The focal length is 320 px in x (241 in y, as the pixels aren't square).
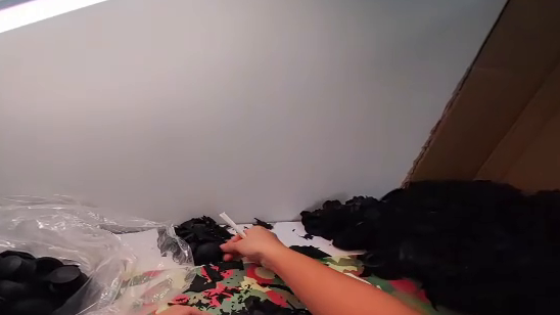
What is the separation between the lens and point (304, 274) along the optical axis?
12.69 inches

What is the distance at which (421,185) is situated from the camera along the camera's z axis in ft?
2.12

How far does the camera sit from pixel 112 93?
61.8 cm

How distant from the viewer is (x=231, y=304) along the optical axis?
1.217 ft

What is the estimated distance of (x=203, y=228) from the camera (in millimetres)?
528

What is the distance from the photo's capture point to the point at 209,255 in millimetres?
462

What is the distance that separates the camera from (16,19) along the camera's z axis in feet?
0.83

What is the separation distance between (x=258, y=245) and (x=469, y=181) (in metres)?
0.45

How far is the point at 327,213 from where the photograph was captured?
550 millimetres

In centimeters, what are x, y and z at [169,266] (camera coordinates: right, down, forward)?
(-16.6, 21.6, 43.2)

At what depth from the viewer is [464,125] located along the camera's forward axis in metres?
0.59

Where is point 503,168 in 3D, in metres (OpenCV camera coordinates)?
(0.377, 0.033, 0.598)

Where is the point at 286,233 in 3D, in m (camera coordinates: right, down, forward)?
(0.013, 0.188, 0.575)
